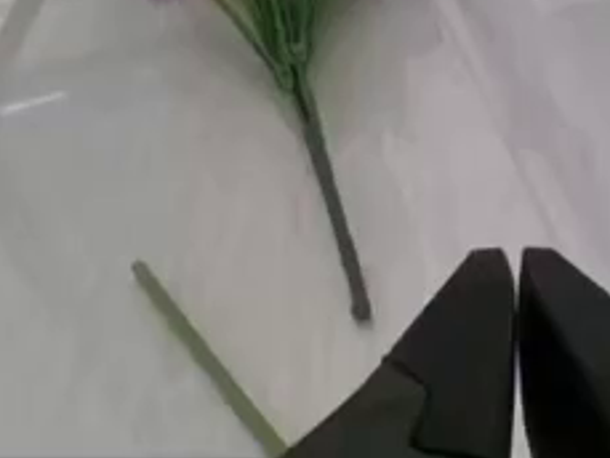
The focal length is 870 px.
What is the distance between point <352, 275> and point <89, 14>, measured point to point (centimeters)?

approx. 23.0 cm

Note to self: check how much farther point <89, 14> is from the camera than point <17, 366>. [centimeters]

approx. 15.0 cm

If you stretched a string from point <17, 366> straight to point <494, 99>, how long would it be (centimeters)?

approx. 17.4 cm

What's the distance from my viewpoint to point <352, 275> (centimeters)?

approx. 25.7 cm

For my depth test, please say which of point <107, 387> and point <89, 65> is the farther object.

point <89, 65>

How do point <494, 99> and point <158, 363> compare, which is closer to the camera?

point <158, 363>

